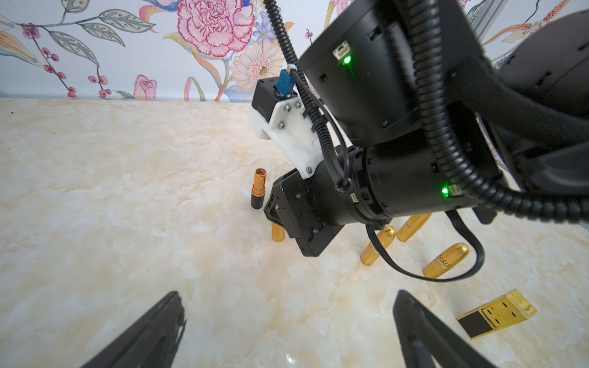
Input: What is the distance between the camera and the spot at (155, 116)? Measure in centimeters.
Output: ~44.1 cm
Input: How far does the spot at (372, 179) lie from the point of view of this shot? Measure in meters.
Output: ~0.133 m
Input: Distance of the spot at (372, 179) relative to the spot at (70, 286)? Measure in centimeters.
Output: ~31.2 cm
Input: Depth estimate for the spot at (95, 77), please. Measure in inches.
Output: ~17.9 in
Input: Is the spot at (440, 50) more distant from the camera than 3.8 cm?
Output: yes
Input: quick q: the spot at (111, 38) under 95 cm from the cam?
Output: yes
